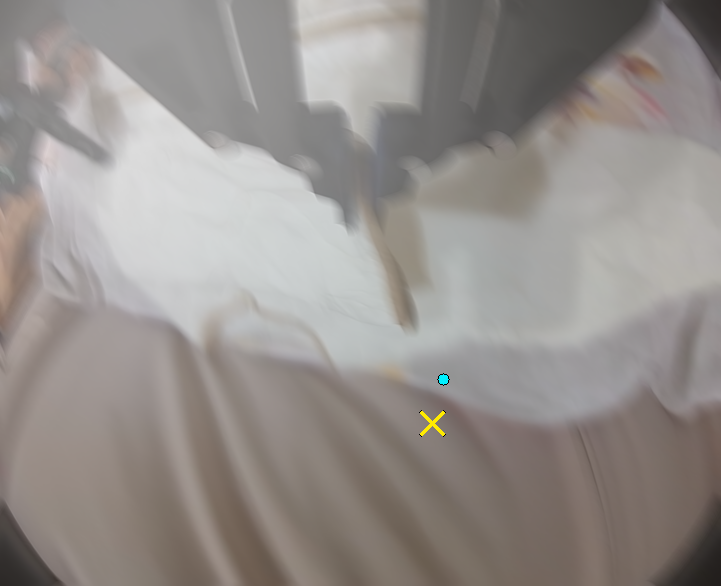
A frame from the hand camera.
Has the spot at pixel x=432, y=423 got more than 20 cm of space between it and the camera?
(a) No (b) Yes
b
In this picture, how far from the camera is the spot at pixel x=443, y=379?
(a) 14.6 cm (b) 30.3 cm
b
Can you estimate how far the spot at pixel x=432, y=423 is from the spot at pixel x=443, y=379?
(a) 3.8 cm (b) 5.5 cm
b
